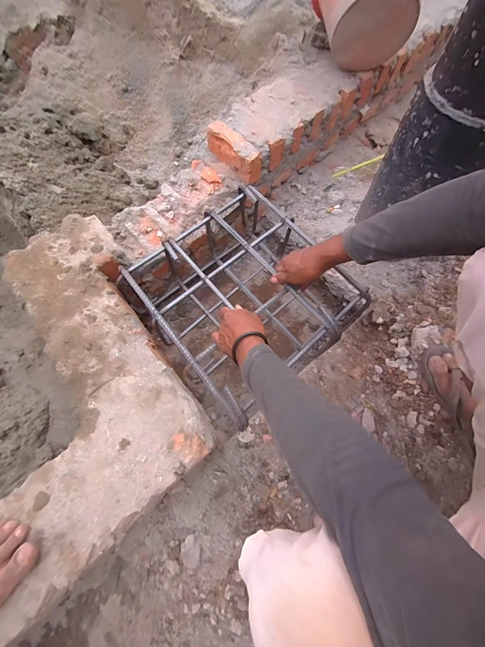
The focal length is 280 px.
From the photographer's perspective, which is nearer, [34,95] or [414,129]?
[414,129]

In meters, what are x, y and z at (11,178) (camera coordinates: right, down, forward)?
(-0.569, -0.357, 0.698)

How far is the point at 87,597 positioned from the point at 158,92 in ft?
4.231

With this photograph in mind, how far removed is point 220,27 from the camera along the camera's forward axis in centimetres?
82.7

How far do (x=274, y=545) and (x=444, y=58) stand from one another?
66.5 cm

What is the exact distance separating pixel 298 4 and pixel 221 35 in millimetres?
225

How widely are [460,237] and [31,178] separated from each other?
3.074 feet

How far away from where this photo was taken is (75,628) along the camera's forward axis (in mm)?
467

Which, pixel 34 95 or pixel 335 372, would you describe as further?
pixel 34 95

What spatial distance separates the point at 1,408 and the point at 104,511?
0.397 m

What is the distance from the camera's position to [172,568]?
0.494 m

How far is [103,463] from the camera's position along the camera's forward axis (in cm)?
43.5

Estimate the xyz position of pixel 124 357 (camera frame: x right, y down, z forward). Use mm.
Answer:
(-206, 59, 492)

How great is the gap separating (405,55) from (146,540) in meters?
1.298

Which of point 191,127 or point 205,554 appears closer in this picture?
point 205,554

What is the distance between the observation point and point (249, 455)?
60.0cm

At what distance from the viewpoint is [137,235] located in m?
0.659

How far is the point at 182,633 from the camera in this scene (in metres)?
0.472

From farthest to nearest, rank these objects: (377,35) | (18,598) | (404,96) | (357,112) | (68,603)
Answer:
(404,96), (357,112), (377,35), (68,603), (18,598)

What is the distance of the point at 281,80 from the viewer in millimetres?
731

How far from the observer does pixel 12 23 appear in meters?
0.847

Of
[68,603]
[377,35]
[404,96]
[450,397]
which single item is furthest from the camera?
[404,96]

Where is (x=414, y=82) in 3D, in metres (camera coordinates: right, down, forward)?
(0.544, -0.761, 0.895)
